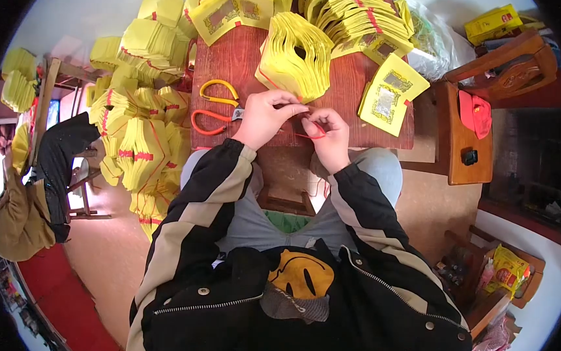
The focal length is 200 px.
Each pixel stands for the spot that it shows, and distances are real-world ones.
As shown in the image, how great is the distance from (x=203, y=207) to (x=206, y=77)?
32.0cm

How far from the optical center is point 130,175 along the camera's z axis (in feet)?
1.34

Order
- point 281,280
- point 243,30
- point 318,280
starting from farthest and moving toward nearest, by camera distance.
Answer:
point 243,30, point 281,280, point 318,280

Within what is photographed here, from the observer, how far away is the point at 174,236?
0.893 ft

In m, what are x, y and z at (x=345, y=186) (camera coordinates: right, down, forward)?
(0.124, 0.020, 0.367)

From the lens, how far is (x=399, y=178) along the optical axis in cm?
42.0

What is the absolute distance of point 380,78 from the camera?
426 mm

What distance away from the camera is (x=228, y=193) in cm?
34.1

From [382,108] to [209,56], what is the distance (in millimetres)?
471

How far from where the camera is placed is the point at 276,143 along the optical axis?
46.9cm

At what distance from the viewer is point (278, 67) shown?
0.32 metres

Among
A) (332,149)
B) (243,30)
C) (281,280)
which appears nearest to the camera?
(281,280)

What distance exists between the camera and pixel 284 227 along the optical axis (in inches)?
24.30

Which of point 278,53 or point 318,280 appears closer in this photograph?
point 318,280

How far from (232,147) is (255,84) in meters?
0.20

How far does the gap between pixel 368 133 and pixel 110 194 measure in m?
1.36

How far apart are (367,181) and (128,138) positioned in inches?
22.36

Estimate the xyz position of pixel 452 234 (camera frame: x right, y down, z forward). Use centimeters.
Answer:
(125.4, 42.6, 100.0)

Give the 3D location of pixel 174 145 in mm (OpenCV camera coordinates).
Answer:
(-316, -91, 529)

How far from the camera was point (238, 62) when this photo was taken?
429mm

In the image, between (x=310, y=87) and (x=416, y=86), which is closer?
(x=310, y=87)

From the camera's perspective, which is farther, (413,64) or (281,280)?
(413,64)

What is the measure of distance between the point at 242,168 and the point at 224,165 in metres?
0.03
